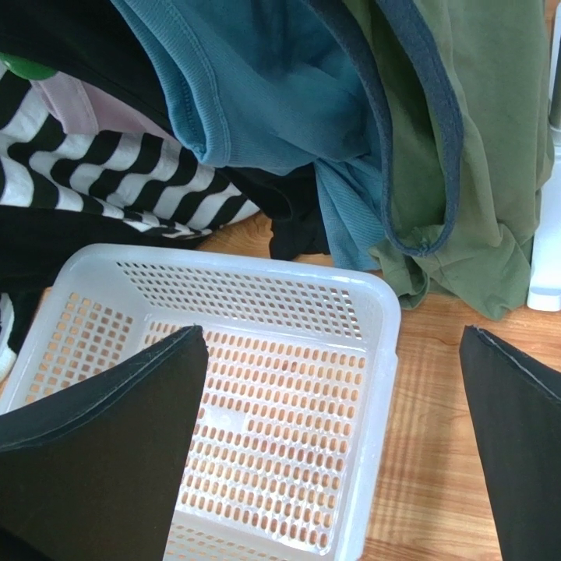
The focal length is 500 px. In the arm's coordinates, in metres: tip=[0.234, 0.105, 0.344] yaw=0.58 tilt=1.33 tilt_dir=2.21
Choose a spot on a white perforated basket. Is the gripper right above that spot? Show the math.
White perforated basket: at (299, 320)
Going straight down, the gripper lands at: (433, 453)
Error right in the image ≈ -0.116 m
Error up in the image ≈ 0.124 m
Image right, in the arm's axes = (cos(yaw), sin(yaw)) = (cos(0.58), sin(0.58)) = (0.836, 0.548)
Image up, in the arm's axes = (-sin(yaw), cos(yaw)) = (-0.548, 0.836)
Move = error right · image right + error up · image up = -0.116 · (0.836, 0.548) + 0.124 · (-0.548, 0.836) = (-0.165, 0.040) m
Goal = tip + move = (0.234, 0.105) + (-0.165, 0.040) = (0.069, 0.145) m
Distance to move = √((-0.165)² + 0.040²) = 0.170 m
Lined up (within 0.02 m)? 0.170 ≥ 0.02, so no
